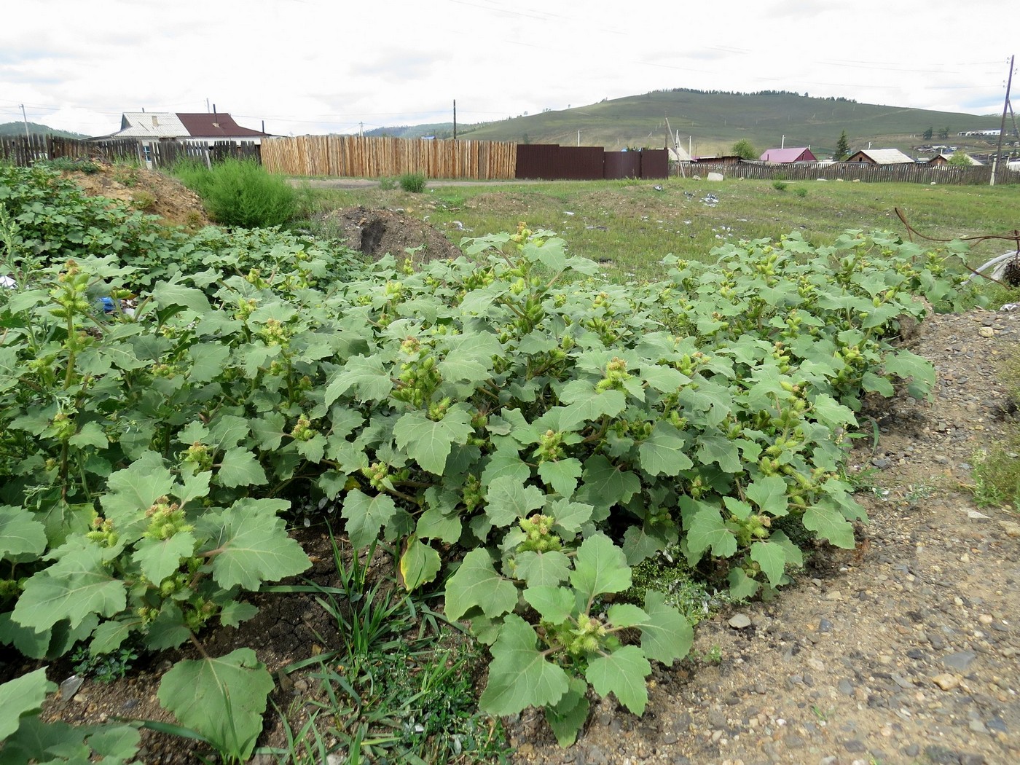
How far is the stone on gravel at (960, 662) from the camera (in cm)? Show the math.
Edges: (941, 662), (975, 657)
True span ≈ 10.3 cm
Span in the image = √((975 - 941)² + (662 - 657)²) = 34 px
Focal length ≈ 580 px
Distance = focal length · true span / span in the image = 580 · 10.3 / 34 = 175.7 cm
